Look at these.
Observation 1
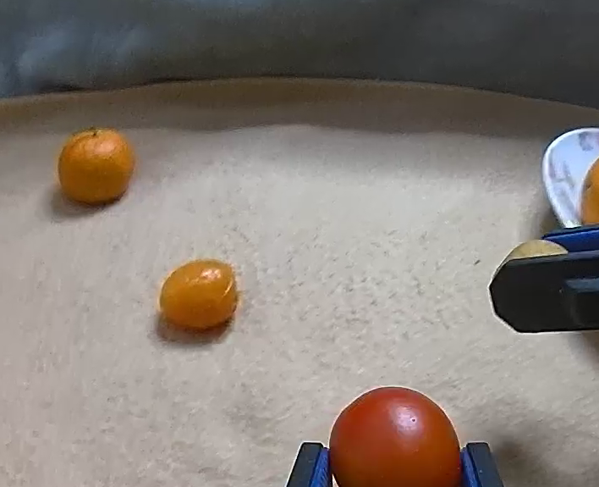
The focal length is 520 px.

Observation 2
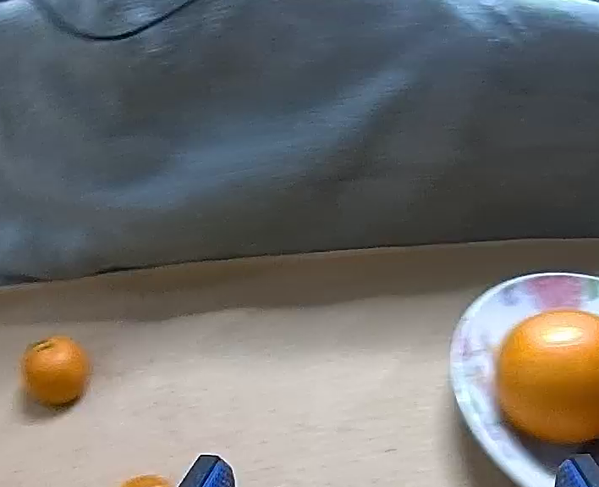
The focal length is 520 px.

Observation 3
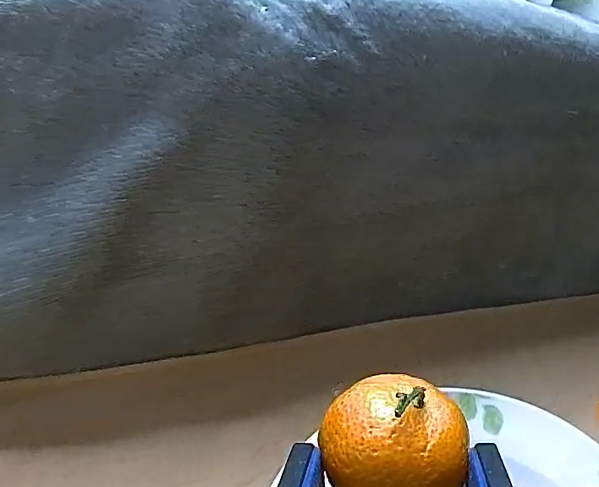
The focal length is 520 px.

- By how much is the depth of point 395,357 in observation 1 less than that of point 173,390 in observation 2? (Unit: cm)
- 8.2 centimetres
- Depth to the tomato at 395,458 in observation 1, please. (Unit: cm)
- about 9.9 centimetres
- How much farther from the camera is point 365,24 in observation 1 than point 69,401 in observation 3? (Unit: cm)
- 4.3 centimetres
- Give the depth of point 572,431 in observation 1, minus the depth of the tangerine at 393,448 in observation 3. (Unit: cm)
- 5.1 centimetres
